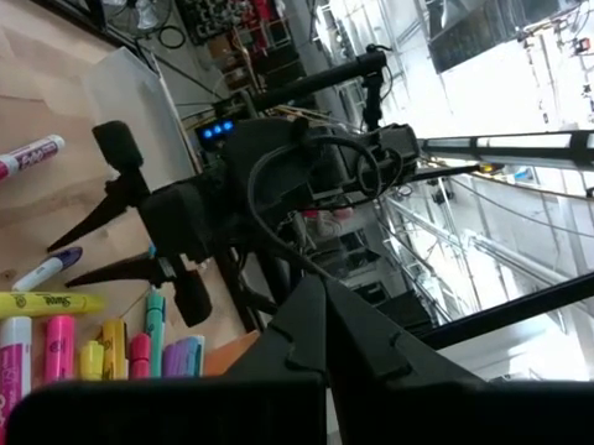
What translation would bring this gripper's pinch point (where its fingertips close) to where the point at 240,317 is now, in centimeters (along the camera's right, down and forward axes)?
(-12.8, 18.0, 73.4)

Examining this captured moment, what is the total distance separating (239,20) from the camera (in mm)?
4071

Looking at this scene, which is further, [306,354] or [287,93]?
[287,93]

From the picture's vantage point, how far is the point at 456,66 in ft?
13.605

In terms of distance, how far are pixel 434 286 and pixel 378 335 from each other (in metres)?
5.002

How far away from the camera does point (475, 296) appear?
4.510 m

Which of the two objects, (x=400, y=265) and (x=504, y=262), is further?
(x=400, y=265)

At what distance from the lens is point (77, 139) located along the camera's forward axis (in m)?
0.464

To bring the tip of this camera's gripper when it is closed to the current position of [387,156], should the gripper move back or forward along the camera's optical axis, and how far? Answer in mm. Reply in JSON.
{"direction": "forward", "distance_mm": 267}

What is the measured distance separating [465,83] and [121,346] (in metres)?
4.496

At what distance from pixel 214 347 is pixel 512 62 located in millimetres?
3940

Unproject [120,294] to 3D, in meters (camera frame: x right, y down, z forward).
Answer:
(-0.191, 0.078, 0.428)

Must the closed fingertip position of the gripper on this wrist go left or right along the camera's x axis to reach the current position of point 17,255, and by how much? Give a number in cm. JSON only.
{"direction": "left", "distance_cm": 22.7}

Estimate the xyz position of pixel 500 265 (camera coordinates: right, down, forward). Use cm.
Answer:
(218.2, 45.9, 431.3)

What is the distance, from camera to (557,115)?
3.326 meters

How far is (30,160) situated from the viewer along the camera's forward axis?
1.140 feet

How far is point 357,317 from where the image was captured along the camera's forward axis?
0.081 metres

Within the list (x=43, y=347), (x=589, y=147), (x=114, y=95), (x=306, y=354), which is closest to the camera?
(x=306, y=354)

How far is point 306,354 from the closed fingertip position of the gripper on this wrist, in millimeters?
45

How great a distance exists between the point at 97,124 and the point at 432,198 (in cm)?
473.9

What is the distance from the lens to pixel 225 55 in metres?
4.109

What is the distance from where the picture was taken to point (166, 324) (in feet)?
1.656

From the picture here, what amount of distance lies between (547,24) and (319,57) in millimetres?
2057

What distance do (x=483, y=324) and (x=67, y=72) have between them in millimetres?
868

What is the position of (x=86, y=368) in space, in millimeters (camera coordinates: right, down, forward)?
(-168, 116, 312)

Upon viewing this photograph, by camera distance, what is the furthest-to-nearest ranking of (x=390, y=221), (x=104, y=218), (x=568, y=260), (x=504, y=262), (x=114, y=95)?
(x=390, y=221), (x=504, y=262), (x=568, y=260), (x=114, y=95), (x=104, y=218)

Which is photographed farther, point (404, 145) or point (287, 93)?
point (287, 93)
